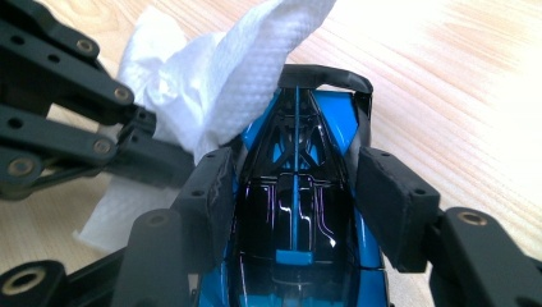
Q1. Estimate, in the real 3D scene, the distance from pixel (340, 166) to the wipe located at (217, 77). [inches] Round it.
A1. 2 in

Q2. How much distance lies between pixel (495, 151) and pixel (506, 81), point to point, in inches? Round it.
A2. 2 in

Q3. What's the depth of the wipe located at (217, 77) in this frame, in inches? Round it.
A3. 4 in

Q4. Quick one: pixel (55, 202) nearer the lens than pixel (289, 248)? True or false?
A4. false

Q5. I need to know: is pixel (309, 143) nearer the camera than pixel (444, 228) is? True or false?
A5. false

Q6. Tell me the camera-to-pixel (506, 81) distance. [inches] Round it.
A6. 7 in

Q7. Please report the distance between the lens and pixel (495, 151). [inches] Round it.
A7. 6 in

